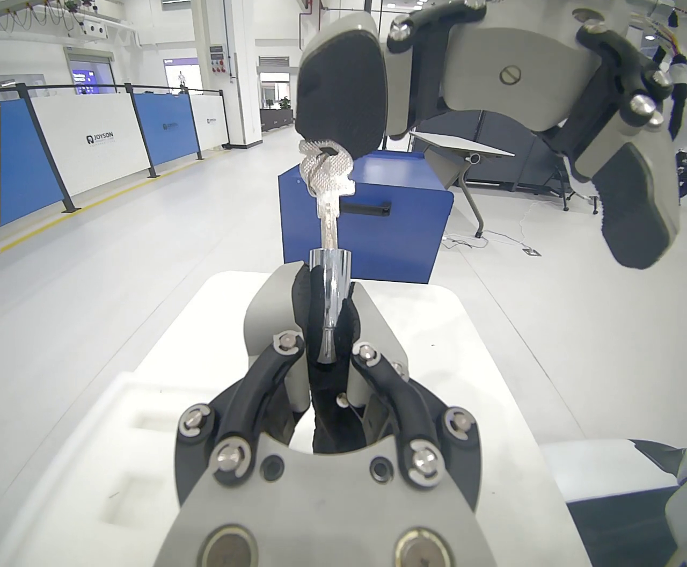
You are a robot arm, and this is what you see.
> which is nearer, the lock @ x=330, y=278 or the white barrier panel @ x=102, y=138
The lock is closest.
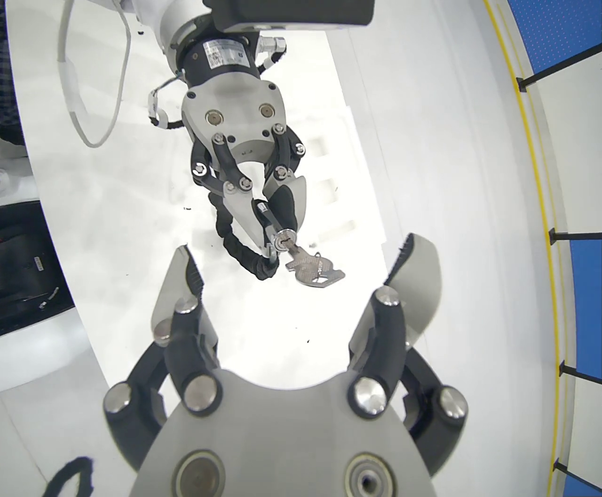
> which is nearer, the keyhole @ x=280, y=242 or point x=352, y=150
The keyhole @ x=280, y=242 is closest.
